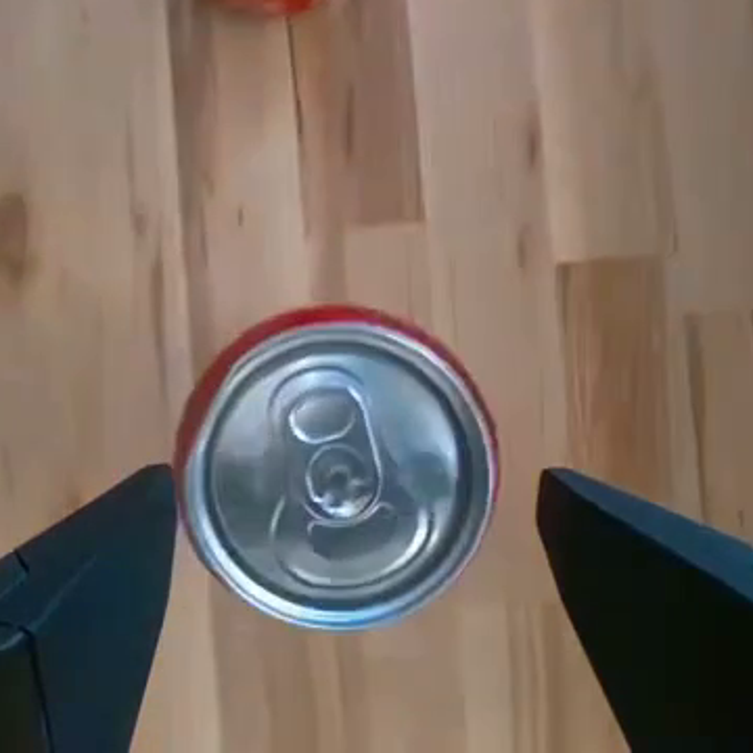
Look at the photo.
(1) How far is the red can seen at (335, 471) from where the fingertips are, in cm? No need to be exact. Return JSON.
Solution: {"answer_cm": 1}
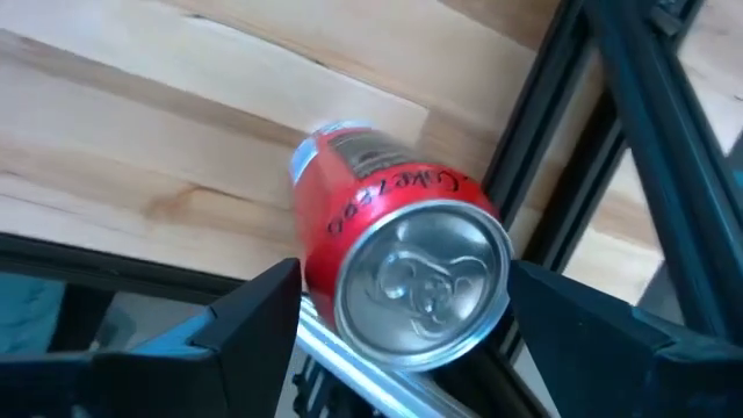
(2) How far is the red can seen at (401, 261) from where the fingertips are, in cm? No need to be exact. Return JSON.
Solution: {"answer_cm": 1}
